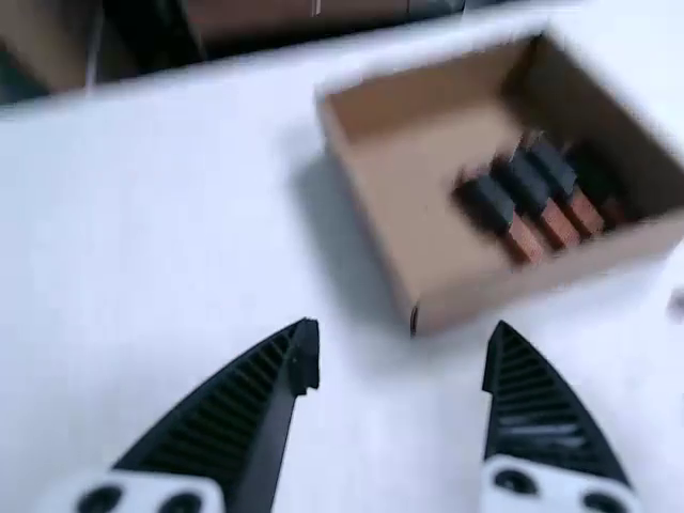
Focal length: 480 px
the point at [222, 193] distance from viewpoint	30.0 cm
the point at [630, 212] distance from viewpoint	25.6 cm
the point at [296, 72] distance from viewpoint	34.9 cm
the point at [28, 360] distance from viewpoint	25.7 cm
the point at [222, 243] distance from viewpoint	28.3 cm
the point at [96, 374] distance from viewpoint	25.1 cm
